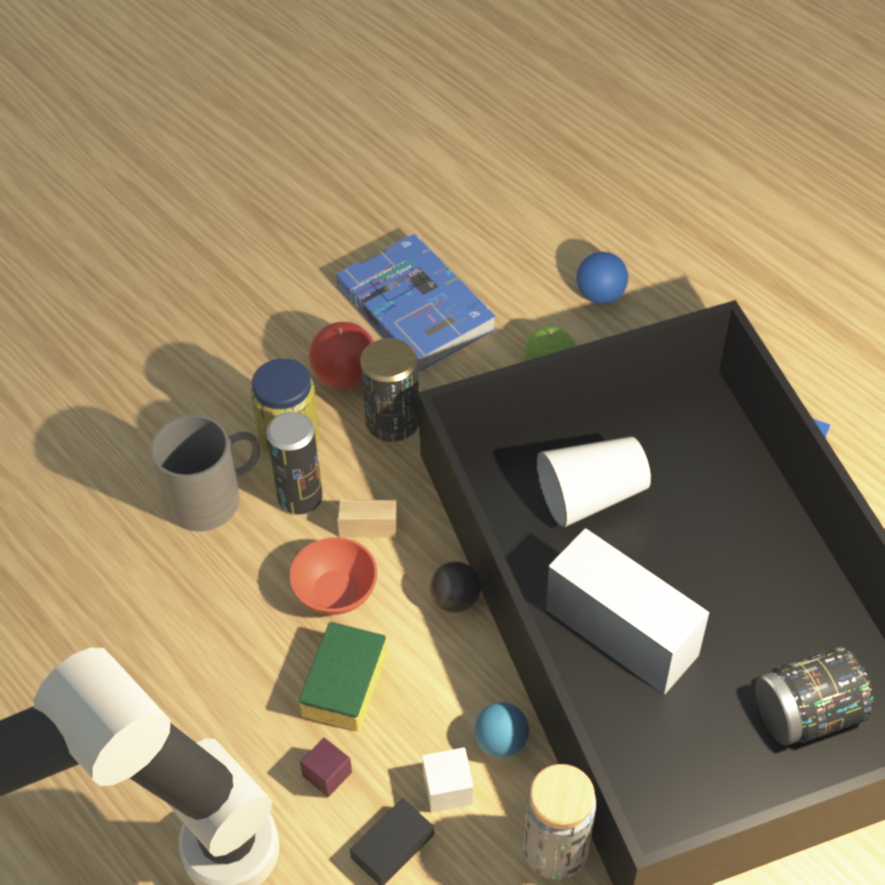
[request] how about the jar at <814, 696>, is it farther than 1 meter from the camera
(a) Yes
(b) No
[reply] a
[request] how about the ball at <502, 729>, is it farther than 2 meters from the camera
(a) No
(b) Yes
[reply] a
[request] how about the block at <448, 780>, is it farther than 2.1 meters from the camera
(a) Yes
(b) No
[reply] b
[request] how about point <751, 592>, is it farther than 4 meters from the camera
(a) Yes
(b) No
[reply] b
